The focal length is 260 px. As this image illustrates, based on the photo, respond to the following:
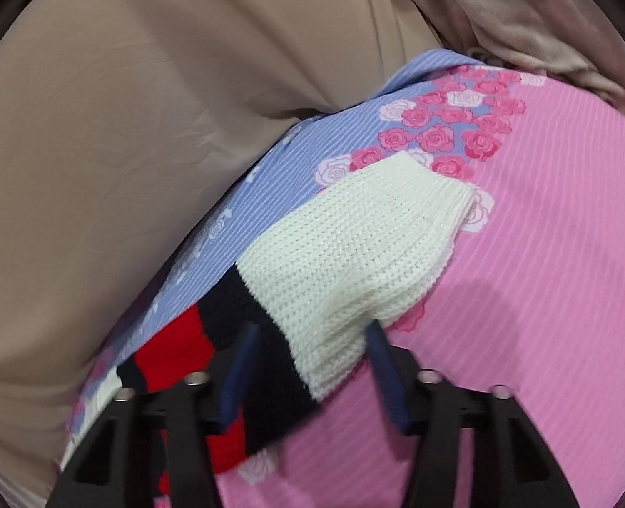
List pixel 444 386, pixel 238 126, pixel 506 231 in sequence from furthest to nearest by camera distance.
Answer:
pixel 238 126
pixel 506 231
pixel 444 386

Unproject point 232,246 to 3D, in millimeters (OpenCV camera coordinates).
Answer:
(-74, -7, 232)

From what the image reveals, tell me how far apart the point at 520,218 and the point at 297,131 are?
0.253 metres

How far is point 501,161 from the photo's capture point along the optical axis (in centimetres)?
13.8

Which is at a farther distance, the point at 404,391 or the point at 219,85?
the point at 219,85

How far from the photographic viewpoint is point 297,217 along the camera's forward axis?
16.8cm

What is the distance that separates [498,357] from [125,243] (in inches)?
13.02

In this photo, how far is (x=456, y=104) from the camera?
0.616ft

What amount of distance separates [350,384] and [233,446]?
0.081m

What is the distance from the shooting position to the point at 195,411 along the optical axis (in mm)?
60

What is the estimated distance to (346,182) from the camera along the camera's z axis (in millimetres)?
175

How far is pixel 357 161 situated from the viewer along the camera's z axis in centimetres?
20.7

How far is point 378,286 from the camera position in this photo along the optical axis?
4.84 inches

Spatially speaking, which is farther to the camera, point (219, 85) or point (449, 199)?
point (219, 85)

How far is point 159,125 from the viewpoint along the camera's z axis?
20.5cm

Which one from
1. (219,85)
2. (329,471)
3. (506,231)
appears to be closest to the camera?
(329,471)

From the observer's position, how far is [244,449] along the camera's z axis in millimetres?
114

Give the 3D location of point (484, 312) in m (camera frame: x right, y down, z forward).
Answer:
(0.082, 0.027, 0.102)

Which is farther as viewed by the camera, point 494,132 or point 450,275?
point 494,132

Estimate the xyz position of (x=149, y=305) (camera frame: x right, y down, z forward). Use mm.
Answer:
(-208, 64, 280)

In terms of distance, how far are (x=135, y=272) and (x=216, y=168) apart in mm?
159

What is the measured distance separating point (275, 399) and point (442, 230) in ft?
0.415

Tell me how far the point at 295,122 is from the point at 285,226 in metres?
0.196
